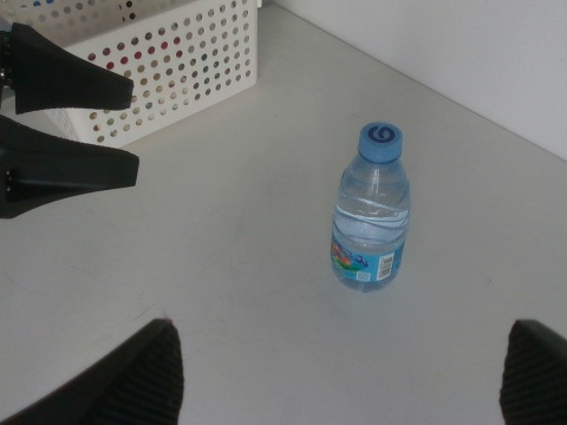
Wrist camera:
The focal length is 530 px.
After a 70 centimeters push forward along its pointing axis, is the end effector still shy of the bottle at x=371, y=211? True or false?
false
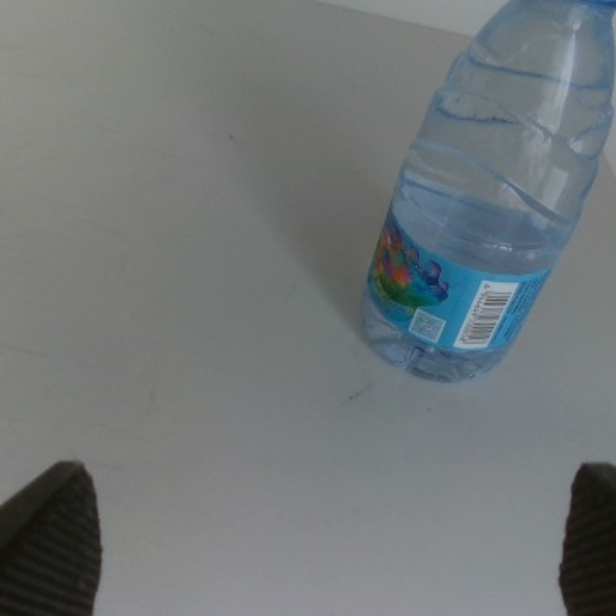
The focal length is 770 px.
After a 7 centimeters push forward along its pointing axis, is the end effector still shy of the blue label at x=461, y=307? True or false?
true
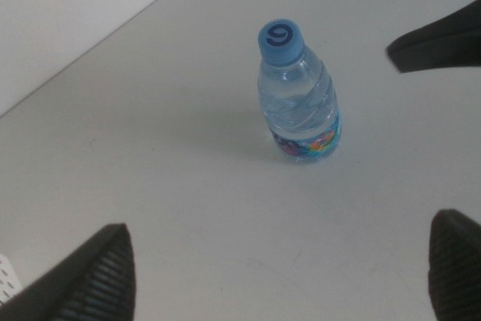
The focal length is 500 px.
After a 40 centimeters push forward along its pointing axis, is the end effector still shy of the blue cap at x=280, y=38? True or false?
false
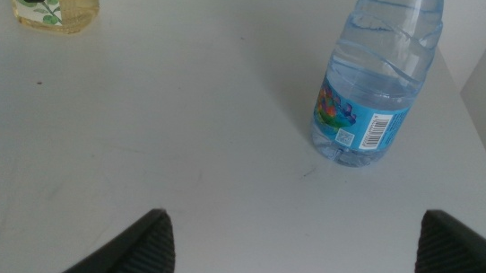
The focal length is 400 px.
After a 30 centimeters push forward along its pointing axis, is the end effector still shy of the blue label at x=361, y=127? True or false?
false
